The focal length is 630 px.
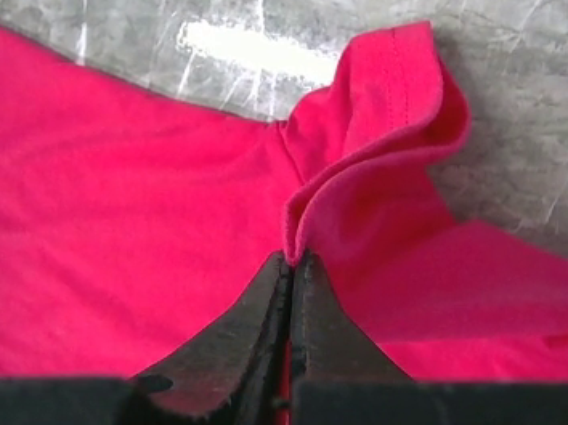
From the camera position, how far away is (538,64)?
0.23m

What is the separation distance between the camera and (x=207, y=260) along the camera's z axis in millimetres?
296

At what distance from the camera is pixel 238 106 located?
28.0cm

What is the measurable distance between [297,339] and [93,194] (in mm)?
247

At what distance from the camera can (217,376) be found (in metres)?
0.08

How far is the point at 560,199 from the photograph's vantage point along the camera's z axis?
228 millimetres

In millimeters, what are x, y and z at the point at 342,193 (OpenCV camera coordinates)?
(17, -6, 186)

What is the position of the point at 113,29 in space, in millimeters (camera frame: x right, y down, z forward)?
(-82, -88, 303)

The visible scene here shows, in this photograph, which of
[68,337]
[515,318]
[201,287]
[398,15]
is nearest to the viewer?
[515,318]

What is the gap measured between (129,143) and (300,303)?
21.8cm

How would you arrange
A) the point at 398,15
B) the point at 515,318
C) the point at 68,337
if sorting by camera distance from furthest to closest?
the point at 68,337
the point at 398,15
the point at 515,318

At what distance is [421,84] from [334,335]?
15.4 centimetres

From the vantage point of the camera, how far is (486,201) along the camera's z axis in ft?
0.79

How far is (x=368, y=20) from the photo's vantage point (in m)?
0.25

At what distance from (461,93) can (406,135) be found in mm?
35

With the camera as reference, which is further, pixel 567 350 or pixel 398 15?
pixel 398 15

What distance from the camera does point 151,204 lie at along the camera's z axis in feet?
1.00

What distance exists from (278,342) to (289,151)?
17.3cm

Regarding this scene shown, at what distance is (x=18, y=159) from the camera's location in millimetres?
335

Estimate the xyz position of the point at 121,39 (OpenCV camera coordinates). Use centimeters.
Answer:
(-7.7, -8.3, 30.2)

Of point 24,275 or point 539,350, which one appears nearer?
point 539,350

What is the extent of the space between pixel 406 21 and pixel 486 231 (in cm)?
8.8

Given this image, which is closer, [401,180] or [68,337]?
[401,180]
